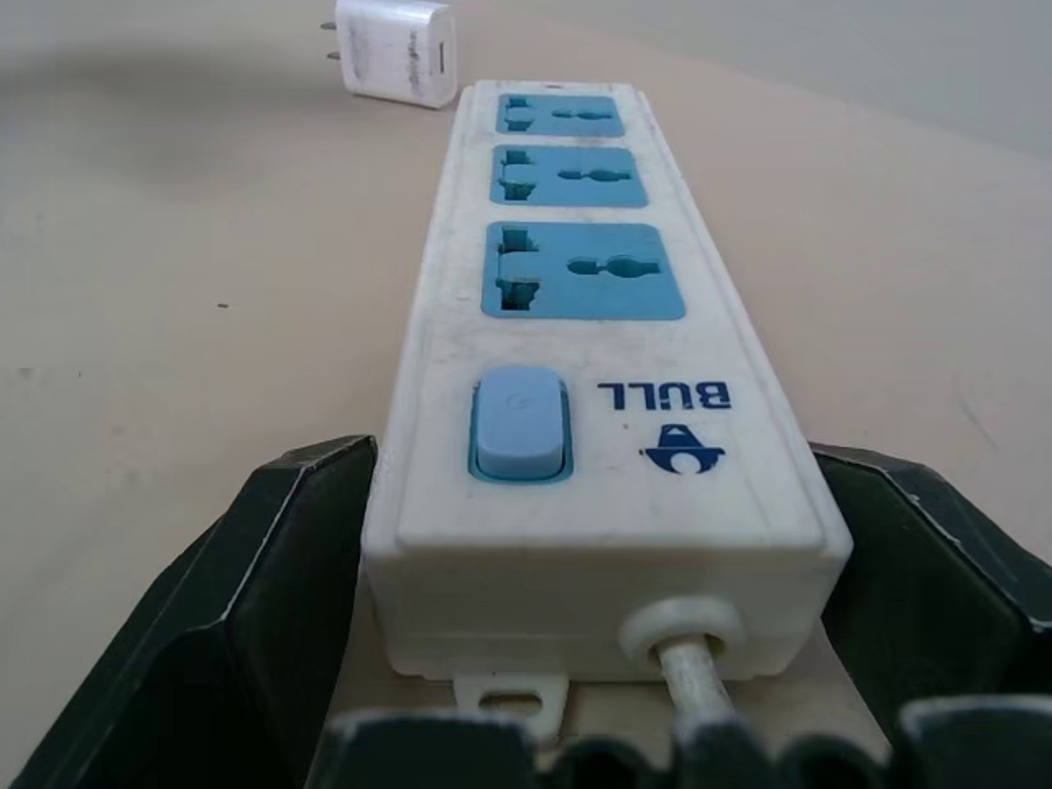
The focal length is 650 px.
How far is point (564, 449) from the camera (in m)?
0.078
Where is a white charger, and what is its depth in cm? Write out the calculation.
Position in the image: (393, 53)
Endpoints: (339, 54), (456, 54)
Size in the image = 456 - 339 = 117 px
Physical size: about 5.0 cm
Depth = focal length * physical size / size in the image = 650 * 5.0 / 117 = 27.8 cm
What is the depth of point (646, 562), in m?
0.071
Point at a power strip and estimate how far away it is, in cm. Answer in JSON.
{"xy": [592, 410], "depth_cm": 8.3}
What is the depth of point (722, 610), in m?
0.074
